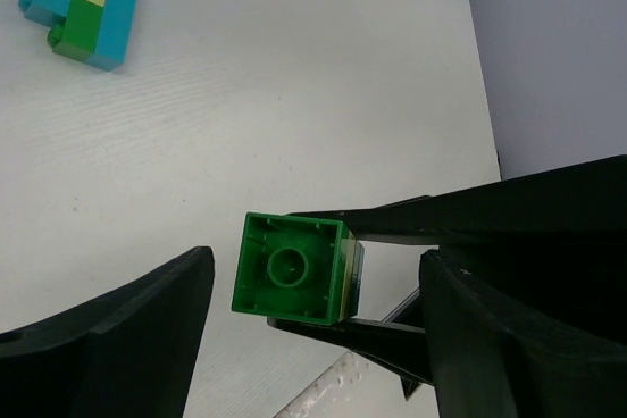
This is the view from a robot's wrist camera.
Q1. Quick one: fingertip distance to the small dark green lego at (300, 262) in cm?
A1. I'd put it at 1 centimetre.

